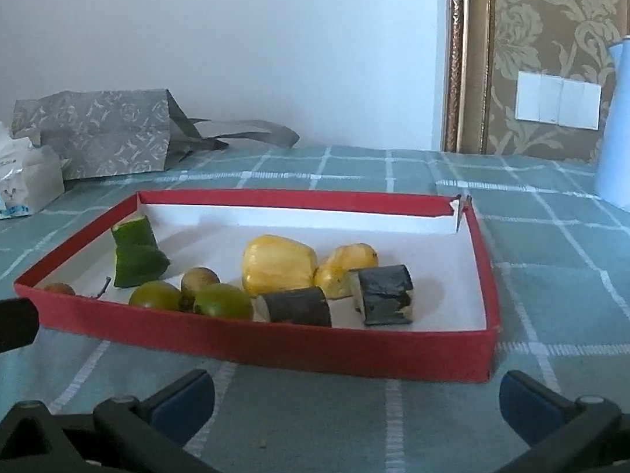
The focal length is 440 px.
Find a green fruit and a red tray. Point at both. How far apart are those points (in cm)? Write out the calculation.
Green fruit: at (225, 301), depth ≈ 23.2 cm
Red tray: at (448, 344), depth ≈ 20.3 cm
Offset across the image ≈ 11.8 cm
Depth offset = 23.2 - 20.3 = 2.9 cm
Total distance = √(offset across the image² + depth offset²) = √(11.8² + 2.9²) = 12.2 cm
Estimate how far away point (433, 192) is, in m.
0.483
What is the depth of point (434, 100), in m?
0.775
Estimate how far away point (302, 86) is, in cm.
77.9
